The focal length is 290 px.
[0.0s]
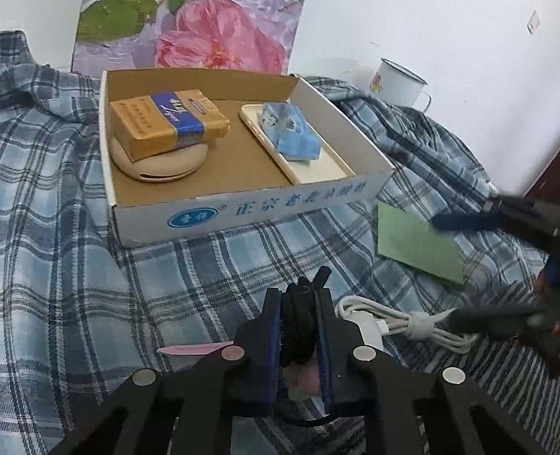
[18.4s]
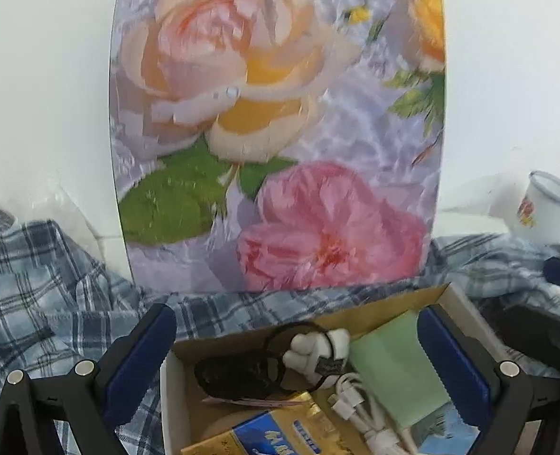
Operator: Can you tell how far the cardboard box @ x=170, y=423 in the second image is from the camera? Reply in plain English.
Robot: The camera sees the cardboard box @ x=170, y=423 in the second image at a depth of 5.3in.
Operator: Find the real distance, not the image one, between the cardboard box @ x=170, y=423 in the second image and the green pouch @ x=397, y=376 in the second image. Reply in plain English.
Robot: Between the cardboard box @ x=170, y=423 in the second image and the green pouch @ x=397, y=376 in the second image, the distance is 5.9in.
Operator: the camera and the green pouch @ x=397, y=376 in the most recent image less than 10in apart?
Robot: yes
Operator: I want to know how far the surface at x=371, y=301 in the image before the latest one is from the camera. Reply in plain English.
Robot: The z-distance from the camera to the surface at x=371, y=301 in the image before the latest one is 7.1in.
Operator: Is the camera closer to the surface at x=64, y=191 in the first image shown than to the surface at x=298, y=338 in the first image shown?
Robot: no
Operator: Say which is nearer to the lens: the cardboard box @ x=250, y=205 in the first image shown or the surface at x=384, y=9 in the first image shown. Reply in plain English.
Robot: In the depth comparison of the cardboard box @ x=250, y=205 in the first image shown and the surface at x=384, y=9 in the first image shown, the closer one is the cardboard box @ x=250, y=205 in the first image shown.
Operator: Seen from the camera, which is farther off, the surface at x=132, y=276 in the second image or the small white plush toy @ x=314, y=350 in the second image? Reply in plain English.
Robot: Ranking the surface at x=132, y=276 in the second image and the small white plush toy @ x=314, y=350 in the second image by depth, the farther comes out as the surface at x=132, y=276 in the second image.
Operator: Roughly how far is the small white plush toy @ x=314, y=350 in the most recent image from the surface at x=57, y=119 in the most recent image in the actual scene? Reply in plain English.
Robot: Measured point to point, the small white plush toy @ x=314, y=350 in the most recent image and the surface at x=57, y=119 in the most recent image are 13.7in apart.
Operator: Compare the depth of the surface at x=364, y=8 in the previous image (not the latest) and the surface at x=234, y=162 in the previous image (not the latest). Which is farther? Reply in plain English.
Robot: Between the surface at x=364, y=8 in the previous image (not the latest) and the surface at x=234, y=162 in the previous image (not the latest), the one lying at greater depth is the surface at x=364, y=8 in the previous image (not the latest).
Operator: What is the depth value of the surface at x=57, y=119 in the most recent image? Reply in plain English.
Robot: From the lens, the surface at x=57, y=119 in the most recent image is about 9.5in away.
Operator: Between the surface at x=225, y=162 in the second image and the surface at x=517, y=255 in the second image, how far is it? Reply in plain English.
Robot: The distance separating the surface at x=517, y=255 in the second image and the surface at x=225, y=162 in the second image is roughly 13.0in.
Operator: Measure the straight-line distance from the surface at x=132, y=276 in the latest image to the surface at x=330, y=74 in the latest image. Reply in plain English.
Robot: The actual distance between the surface at x=132, y=276 in the latest image and the surface at x=330, y=74 in the latest image is close to 10.1in.
